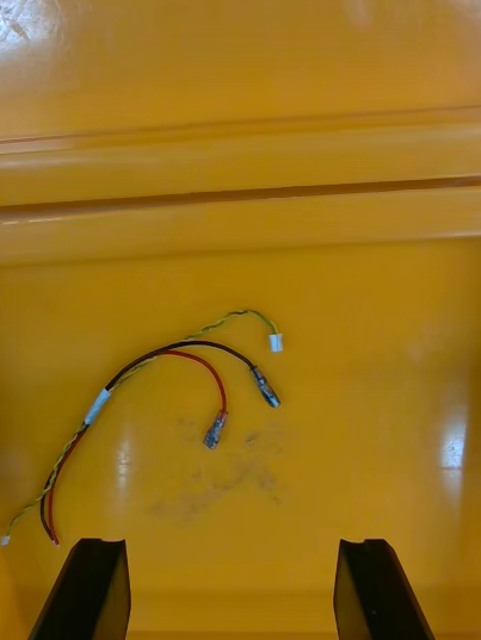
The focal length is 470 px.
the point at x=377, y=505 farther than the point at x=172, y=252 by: 4.5 in
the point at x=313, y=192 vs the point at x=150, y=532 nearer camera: the point at x=313, y=192
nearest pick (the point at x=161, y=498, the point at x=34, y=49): the point at x=34, y=49
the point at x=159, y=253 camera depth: 5.7 in
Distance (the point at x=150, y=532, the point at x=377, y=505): 5.1 in
